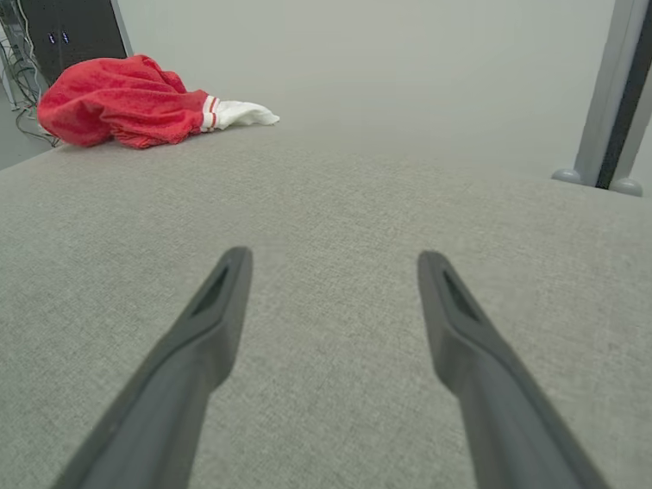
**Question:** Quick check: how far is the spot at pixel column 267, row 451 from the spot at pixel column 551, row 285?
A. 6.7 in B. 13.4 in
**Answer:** A

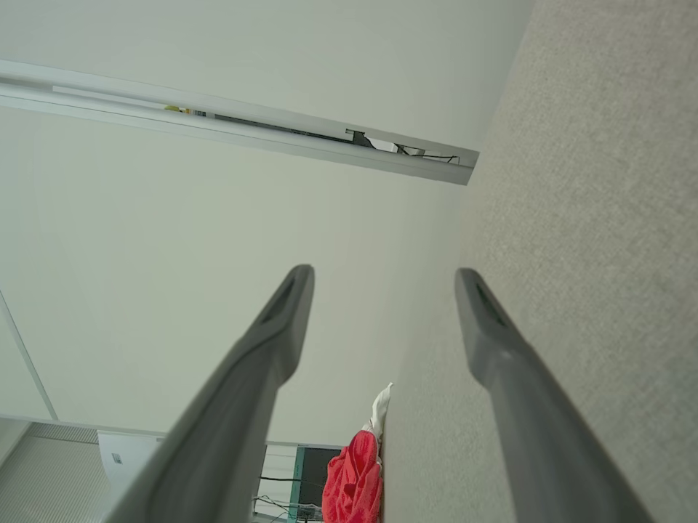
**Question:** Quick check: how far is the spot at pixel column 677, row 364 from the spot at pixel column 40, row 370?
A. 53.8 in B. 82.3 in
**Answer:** A

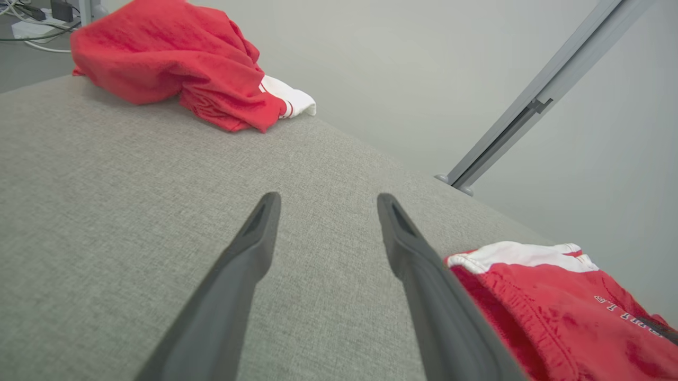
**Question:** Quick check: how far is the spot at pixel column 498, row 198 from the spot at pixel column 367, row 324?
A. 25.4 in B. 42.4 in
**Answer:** A

